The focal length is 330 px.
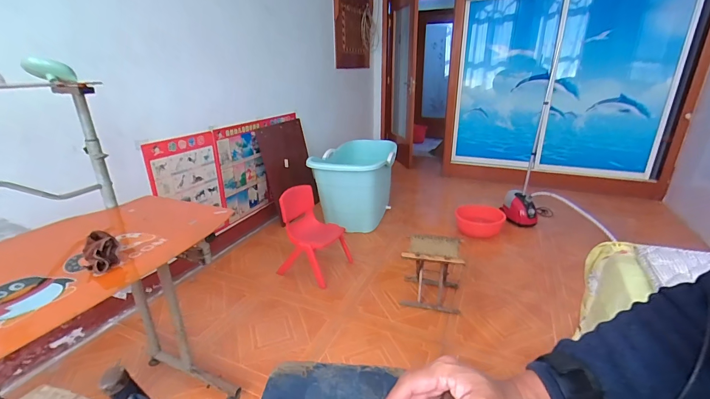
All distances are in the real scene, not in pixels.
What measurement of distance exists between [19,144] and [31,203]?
218 mm

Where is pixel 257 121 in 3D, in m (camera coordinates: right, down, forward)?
(-0.673, -0.538, 2.307)

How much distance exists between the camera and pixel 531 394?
326 millimetres

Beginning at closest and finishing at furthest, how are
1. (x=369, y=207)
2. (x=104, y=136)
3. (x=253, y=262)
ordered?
(x=104, y=136)
(x=253, y=262)
(x=369, y=207)

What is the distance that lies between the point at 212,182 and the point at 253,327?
91.8 centimetres

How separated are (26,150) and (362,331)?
1.491m

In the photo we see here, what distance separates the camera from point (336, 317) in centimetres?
162.2

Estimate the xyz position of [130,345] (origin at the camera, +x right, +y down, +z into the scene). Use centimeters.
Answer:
(-100.8, 65.4, 149.8)

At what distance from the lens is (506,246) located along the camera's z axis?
224.7 centimetres

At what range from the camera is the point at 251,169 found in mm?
2298

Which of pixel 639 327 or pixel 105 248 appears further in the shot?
pixel 105 248

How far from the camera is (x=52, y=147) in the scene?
1.267 m

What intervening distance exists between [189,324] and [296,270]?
58.8cm

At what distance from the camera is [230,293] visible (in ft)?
5.948

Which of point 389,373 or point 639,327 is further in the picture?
point 389,373

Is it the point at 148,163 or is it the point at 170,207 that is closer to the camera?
the point at 170,207

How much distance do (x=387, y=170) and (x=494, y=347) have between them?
50.28 inches

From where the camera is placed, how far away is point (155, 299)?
155.1 centimetres

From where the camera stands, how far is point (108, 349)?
4.839ft

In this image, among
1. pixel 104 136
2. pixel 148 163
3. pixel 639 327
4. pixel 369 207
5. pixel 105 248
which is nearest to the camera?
pixel 639 327

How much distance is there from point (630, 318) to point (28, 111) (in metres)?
1.693

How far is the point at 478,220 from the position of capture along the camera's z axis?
224.3 centimetres

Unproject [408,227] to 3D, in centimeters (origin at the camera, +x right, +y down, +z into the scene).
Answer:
(42.3, 22.2, 262.8)
